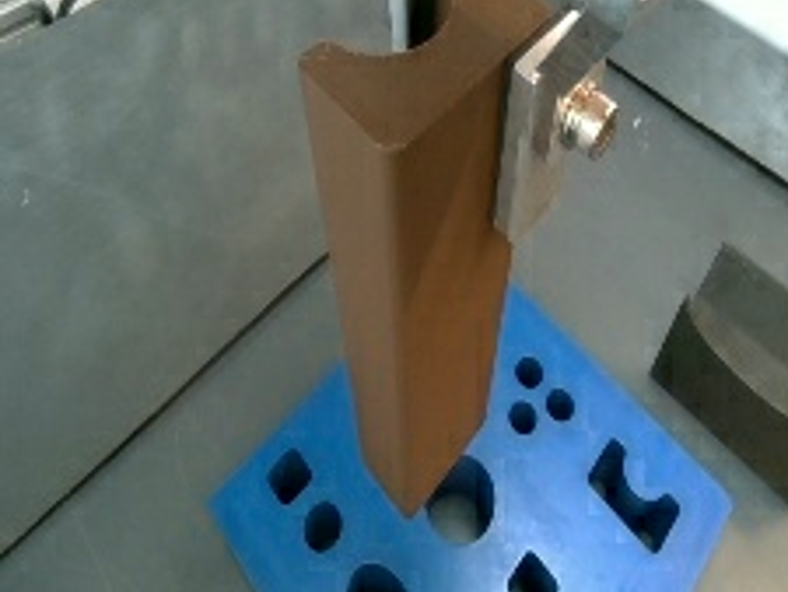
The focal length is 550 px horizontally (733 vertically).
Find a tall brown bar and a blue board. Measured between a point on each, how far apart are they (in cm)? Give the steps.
Tall brown bar: at (415, 253), depth: about 12.9 cm
Blue board: at (334, 481), depth: about 33.5 cm
Gap across the image: about 11.6 cm
Depth gap = 33.5 - 12.9 = 20.6 cm
Straight-line distance = sqrt(gap across the image^2 + depth gap^2) = sqrt(11.6^2 + 20.6^2) = 23.6 cm
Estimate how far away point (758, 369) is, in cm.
43.0
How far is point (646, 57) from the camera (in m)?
0.602
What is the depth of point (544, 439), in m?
0.351
